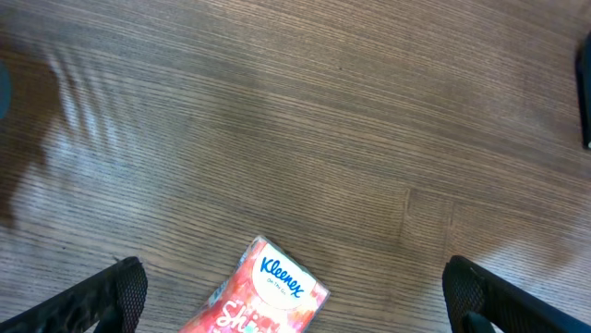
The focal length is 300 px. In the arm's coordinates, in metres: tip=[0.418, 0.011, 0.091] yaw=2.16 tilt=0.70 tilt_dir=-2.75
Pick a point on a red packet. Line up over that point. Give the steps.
Red packet: pixel (270, 300)
Where the gripper would land: (271, 257)
Error right in the picture ≈ 0.000 m
Error up in the picture ≈ -0.022 m
Picture right, in the arm's axes = (cos(yaw), sin(yaw)) = (cos(2.16), sin(2.16)) = (-0.556, 0.831)
Picture up, in the arm's axes = (-sin(yaw), cos(yaw)) = (-0.831, -0.556)
Move = error right · picture right + error up · picture up = 0.000 · (-0.556, 0.831) + (-0.022) · (-0.831, -0.556) = (0.018, 0.012) m
Target = tip + move = (0.418, 0.011) + (0.018, 0.012) = (0.436, 0.023) m
Distance to move = √(0.018² + 0.012²) = 0.022 m
Lined up to begin with (within 0.02 m)? 0.022 ≥ 0.02, so no
